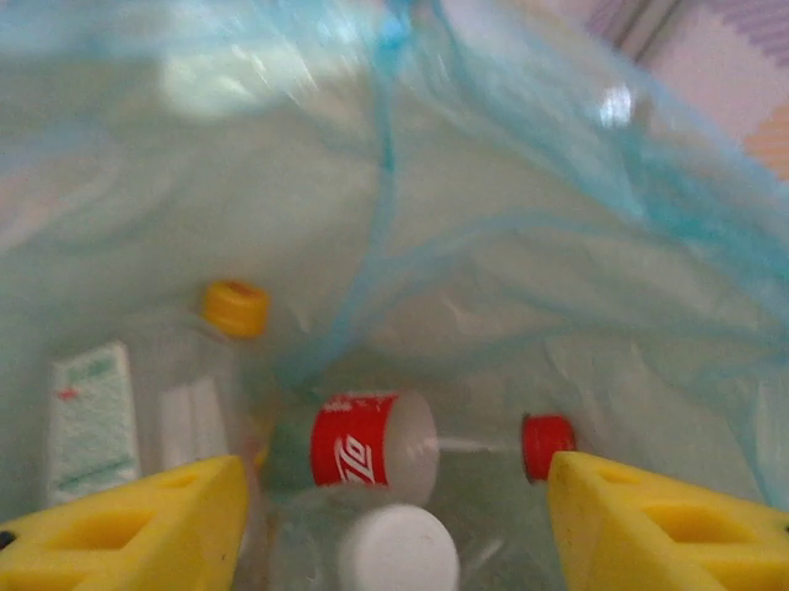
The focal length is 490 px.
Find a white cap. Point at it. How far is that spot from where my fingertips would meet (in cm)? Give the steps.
Where the fingertips would meet: at (396, 479), depth ≈ 9.3 cm
White cap: at (398, 548), depth ≈ 13.5 cm
Ahead = object depth - fingertip depth = 13.5 - 9.3 = 4.2 cm
Right of the fingertips ≈ 0.1 cm
Down from the fingertips ≈ 3.6 cm
Distance = √(ahead² + right² + down²) = √(4.2² + 0.1² + 3.6²) = 5.5 cm
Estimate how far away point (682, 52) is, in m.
0.376
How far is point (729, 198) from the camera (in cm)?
13.9
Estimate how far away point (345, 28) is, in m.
0.152
